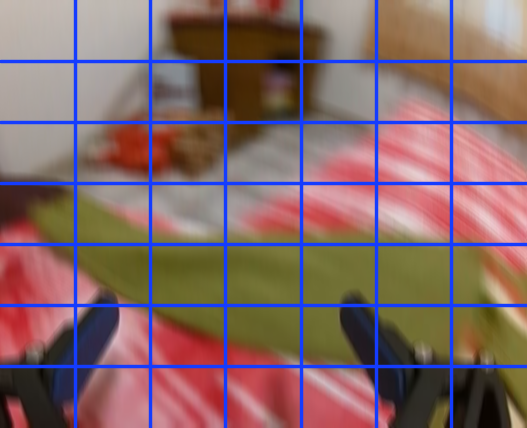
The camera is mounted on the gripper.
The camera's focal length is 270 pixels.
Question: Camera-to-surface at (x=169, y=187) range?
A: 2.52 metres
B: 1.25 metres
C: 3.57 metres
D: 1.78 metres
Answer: B

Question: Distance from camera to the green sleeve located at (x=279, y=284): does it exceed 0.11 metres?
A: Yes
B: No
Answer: A

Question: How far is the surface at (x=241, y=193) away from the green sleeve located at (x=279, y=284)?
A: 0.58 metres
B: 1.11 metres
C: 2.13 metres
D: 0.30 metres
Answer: B

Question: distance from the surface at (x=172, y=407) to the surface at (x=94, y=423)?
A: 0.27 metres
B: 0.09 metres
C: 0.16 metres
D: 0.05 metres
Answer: D

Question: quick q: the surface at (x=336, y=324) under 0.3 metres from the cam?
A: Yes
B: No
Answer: A

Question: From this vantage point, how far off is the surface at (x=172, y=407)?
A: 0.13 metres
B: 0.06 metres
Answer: A

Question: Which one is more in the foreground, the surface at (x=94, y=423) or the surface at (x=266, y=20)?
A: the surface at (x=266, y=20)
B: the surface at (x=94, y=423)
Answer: B

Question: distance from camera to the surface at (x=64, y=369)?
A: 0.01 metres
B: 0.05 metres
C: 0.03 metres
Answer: B

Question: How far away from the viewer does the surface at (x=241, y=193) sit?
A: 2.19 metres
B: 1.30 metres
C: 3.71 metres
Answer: B

